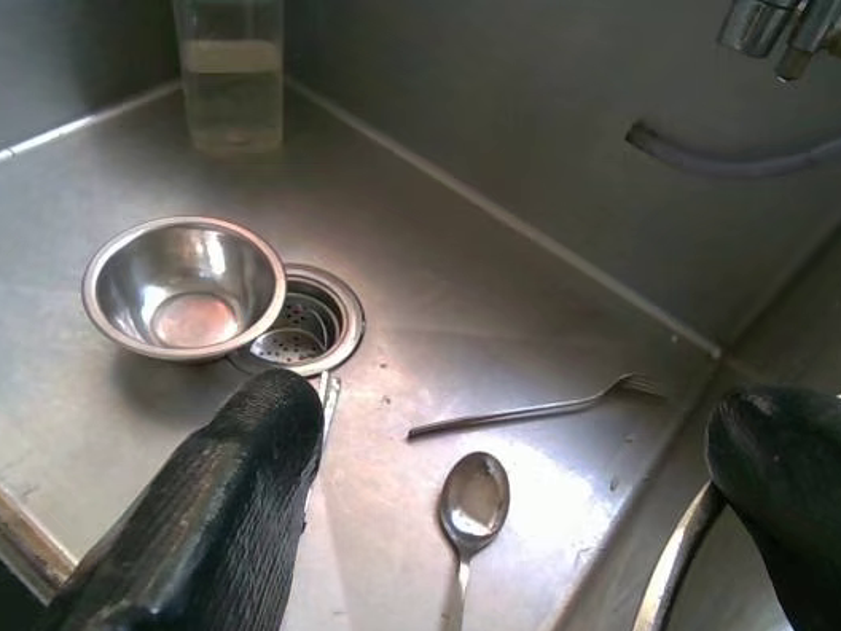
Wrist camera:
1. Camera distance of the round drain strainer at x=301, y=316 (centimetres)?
Roughly 46.3 centimetres.
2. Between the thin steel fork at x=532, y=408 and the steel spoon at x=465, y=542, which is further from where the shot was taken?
The thin steel fork.
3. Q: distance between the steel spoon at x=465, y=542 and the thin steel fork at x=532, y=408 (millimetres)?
Roughly 110 millimetres.
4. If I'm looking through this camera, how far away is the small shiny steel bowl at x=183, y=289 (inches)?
Roughly 17.3 inches.
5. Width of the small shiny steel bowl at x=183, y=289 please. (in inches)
Roughly 4.8 inches.
